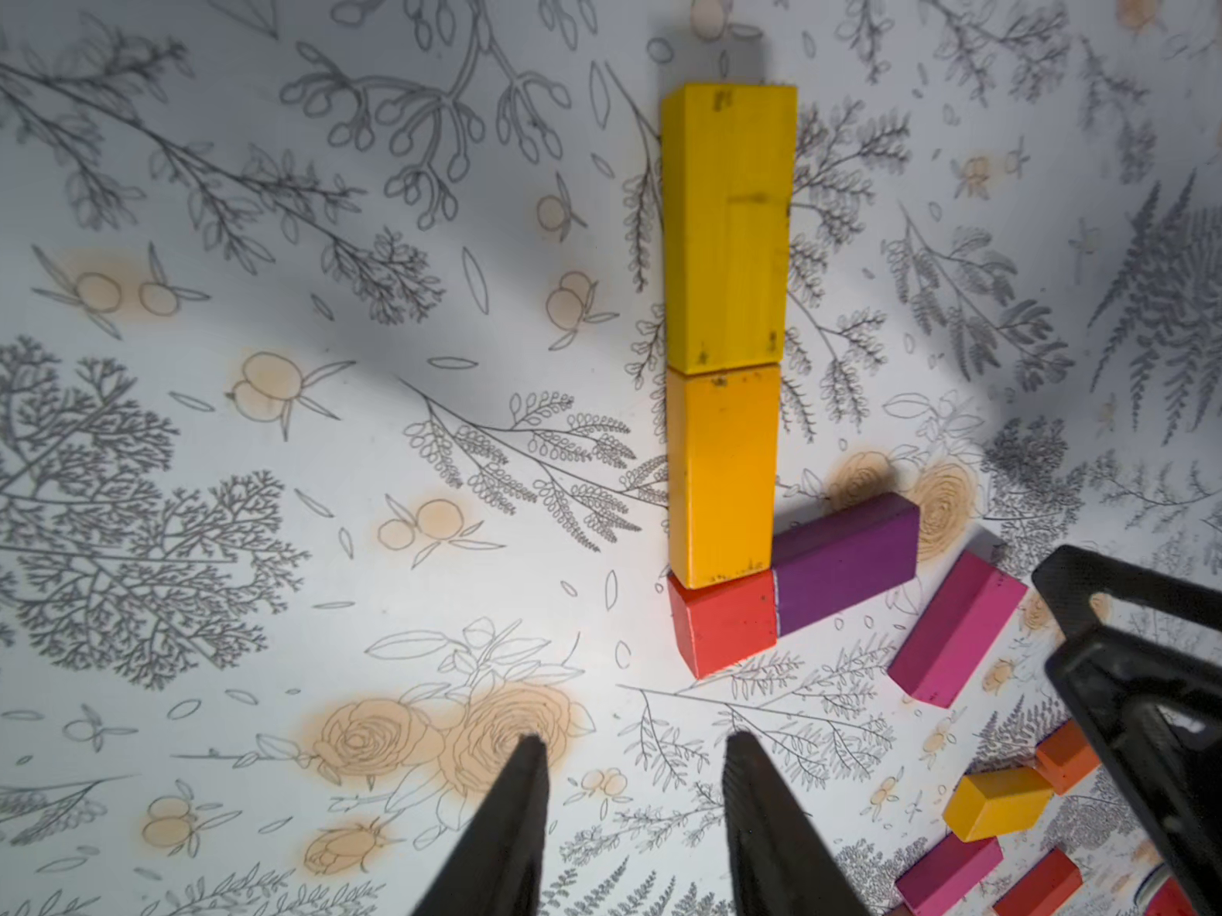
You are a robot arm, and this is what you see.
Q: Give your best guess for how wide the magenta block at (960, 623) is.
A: 3.1 centimetres
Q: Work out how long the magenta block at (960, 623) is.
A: 5.9 centimetres
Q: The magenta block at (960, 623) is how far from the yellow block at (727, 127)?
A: 19.2 centimetres
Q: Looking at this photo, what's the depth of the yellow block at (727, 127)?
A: 11.5 centimetres
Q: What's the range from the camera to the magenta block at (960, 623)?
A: 20.7 centimetres
